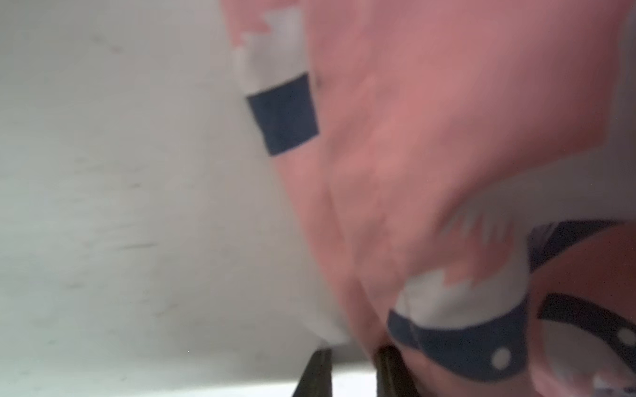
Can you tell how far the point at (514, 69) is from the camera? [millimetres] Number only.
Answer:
52
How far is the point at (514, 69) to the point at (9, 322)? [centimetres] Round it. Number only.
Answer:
12
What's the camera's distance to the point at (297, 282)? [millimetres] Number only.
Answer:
84
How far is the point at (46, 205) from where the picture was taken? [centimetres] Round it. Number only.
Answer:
7
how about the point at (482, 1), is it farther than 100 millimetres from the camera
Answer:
No.
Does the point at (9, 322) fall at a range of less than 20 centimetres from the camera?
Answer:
Yes.
